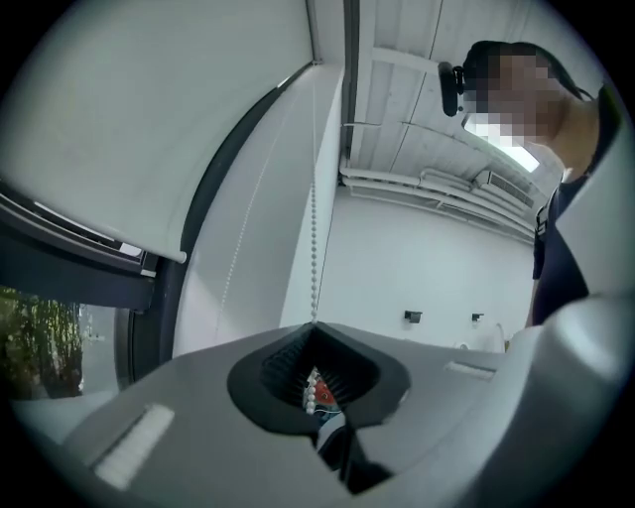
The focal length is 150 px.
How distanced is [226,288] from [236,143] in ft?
1.234

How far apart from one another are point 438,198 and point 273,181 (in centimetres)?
227.0

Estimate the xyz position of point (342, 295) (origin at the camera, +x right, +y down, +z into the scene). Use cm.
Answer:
(32.8, 49.4, 162.1)

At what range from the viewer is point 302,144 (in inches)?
12.53

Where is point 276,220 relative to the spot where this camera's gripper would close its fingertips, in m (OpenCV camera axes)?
(-0.075, -0.109, 0.155)

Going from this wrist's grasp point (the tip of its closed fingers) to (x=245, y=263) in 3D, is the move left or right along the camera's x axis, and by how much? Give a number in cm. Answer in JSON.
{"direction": "left", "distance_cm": 12.7}

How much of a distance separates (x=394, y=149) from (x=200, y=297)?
7.097ft

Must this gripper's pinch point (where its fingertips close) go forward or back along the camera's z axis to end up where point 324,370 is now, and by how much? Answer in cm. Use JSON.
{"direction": "back", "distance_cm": 2.3}

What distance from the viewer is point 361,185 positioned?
1.780 metres

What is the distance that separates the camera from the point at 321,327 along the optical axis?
0.095 metres

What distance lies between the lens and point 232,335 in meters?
0.215

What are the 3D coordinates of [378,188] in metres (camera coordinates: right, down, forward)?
(0.840, -0.818, 1.761)

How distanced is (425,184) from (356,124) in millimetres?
1080

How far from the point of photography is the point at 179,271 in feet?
0.795

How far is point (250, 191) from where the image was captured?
0.962ft

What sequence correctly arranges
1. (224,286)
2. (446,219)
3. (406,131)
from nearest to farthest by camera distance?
1. (224,286)
2. (406,131)
3. (446,219)

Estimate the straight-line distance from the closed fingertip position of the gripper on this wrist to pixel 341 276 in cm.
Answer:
162.7

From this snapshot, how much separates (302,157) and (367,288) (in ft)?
5.269

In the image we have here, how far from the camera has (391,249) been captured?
5.760ft

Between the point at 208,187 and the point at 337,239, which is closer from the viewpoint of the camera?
the point at 208,187

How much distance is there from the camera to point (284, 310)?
223 millimetres

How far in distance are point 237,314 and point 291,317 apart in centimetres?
9.6

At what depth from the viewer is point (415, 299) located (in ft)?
5.078

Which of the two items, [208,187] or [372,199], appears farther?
[372,199]

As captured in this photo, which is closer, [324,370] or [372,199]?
[324,370]

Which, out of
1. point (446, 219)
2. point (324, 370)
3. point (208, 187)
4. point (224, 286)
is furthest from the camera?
point (446, 219)

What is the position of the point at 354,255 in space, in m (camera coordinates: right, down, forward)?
(0.495, 0.052, 1.761)
